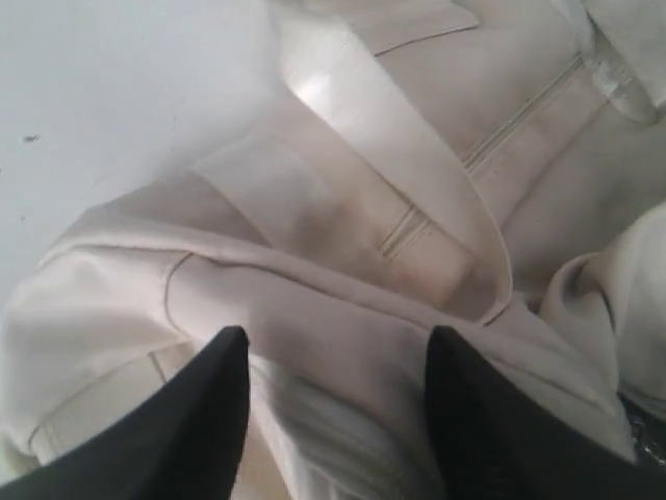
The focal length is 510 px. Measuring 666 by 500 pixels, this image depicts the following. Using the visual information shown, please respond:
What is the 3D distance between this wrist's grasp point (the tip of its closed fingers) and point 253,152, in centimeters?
11.8

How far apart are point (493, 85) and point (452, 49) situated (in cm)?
2.9

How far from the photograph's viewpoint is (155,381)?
0.516 feet

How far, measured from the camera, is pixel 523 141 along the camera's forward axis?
0.268 m

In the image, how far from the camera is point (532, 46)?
0.280 m

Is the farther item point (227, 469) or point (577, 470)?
point (227, 469)

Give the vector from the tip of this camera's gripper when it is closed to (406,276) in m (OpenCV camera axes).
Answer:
(0.032, -0.010, 0.105)

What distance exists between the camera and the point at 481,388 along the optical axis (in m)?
0.088

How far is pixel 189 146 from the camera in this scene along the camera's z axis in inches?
9.28

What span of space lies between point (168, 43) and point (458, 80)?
0.480ft

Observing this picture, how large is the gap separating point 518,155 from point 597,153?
61 mm

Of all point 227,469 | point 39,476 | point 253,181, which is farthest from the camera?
point 253,181

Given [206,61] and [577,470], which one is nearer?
[577,470]

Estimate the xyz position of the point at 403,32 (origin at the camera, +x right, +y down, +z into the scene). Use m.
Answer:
(0.037, -0.098, 0.261)

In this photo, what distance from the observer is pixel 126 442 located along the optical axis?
0.236ft

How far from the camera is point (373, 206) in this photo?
0.228 m

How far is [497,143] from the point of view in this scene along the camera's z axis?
262 mm

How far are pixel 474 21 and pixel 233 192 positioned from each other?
167 millimetres

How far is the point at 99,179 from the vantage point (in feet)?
0.721

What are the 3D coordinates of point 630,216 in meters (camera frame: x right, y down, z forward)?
(0.163, -0.006, 0.282)

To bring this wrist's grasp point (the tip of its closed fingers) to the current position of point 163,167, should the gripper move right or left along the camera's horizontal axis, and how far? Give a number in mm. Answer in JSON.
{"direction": "left", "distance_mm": 76}

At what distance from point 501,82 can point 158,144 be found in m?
0.174

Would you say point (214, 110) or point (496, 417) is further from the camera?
point (214, 110)

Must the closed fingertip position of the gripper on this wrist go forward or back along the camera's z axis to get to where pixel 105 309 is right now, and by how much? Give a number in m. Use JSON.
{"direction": "forward", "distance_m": 0.033}

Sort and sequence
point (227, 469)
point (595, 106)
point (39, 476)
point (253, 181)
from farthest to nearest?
1. point (595, 106)
2. point (253, 181)
3. point (227, 469)
4. point (39, 476)

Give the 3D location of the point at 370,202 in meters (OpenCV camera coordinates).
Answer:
(0.018, -0.011, 0.228)

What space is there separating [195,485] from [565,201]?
0.806 ft
